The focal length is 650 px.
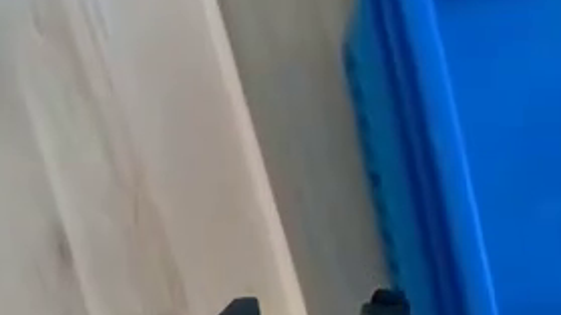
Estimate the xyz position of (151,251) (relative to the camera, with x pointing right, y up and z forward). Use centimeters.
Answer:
(-6.1, -4.5, 30.3)

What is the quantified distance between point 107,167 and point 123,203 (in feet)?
0.061

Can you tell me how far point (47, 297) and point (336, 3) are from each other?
19.8 centimetres

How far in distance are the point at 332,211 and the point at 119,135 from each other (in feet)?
0.549

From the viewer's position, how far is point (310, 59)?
6.73 inches

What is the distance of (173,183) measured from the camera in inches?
12.17

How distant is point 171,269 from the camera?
11.97 inches

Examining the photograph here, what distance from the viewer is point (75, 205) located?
298mm

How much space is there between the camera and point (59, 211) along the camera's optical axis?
0.296m

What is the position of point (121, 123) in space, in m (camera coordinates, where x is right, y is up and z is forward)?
(-0.075, 0.016, 0.307)

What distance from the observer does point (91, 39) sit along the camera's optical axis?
30.9cm

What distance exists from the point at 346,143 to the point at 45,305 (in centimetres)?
18.7

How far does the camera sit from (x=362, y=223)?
166 millimetres

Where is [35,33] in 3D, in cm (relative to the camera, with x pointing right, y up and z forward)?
(-11.4, 5.8, 30.3)

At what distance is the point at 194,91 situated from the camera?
0.316m

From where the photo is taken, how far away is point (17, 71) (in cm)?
29.9
